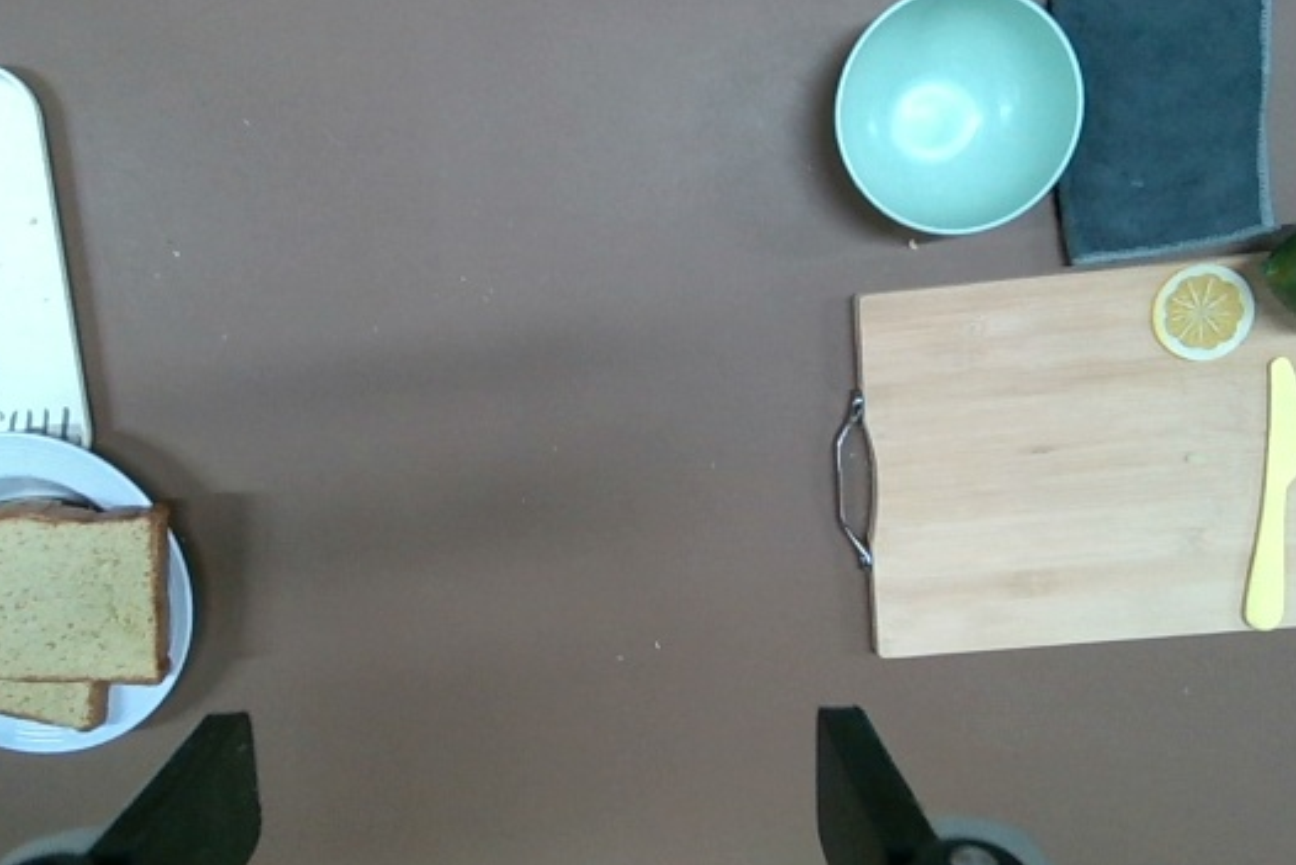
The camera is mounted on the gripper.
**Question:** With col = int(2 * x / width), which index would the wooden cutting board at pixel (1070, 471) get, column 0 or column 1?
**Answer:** Column 1

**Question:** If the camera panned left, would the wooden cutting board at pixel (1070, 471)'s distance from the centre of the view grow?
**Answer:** Yes

